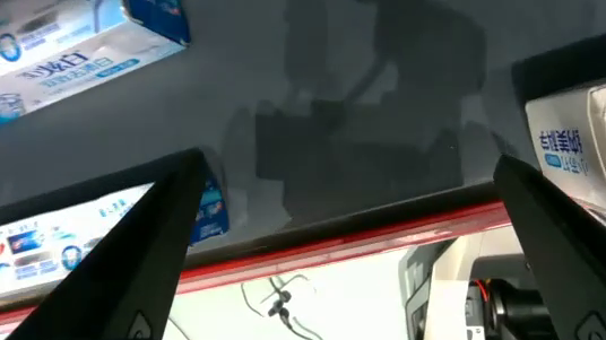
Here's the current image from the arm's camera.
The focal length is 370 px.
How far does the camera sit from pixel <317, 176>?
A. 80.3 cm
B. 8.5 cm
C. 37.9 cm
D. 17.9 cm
D.
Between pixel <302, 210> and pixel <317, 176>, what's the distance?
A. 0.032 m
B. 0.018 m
B.
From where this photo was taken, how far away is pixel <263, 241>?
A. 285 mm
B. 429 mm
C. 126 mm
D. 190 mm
D.
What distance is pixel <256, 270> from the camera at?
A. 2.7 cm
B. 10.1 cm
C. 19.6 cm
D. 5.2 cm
C.
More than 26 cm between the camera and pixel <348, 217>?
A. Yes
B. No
B.
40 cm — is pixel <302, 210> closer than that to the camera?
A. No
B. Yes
B.
